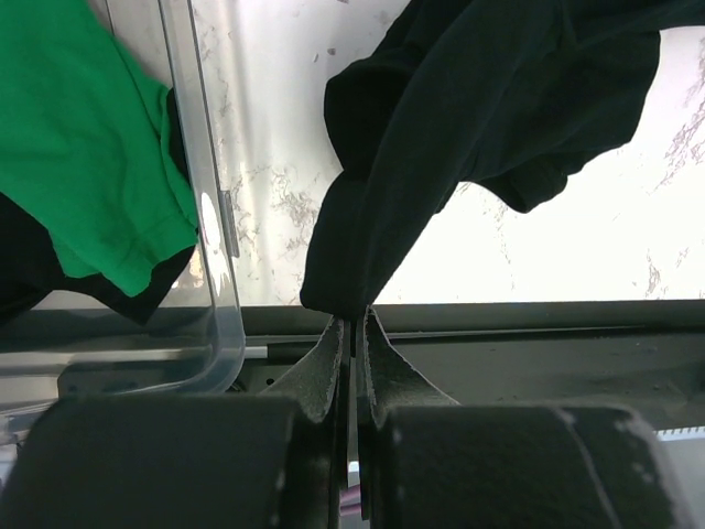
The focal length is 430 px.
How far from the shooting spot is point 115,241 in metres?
0.241

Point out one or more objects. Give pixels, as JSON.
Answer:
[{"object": "shirt", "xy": [463, 121]}]

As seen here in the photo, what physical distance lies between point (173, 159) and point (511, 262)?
0.891ft

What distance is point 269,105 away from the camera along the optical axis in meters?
0.291

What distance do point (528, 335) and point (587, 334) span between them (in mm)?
66

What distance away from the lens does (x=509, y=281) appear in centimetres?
37.1

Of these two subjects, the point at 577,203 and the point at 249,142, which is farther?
the point at 577,203

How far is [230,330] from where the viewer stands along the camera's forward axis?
0.790ft

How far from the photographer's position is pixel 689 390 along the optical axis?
0.452 m

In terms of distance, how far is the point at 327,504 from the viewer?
0.208 feet

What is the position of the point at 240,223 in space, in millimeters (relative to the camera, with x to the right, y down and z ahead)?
(-85, -31, 310)

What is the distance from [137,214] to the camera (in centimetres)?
26.0

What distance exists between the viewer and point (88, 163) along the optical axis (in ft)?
0.767

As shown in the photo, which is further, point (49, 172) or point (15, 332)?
point (15, 332)

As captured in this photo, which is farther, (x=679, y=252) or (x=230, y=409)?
(x=679, y=252)

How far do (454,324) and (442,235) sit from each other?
8.3 centimetres

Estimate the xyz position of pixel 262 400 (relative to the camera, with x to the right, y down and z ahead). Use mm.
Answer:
(-8, 11, 34)

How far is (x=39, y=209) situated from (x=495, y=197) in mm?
301
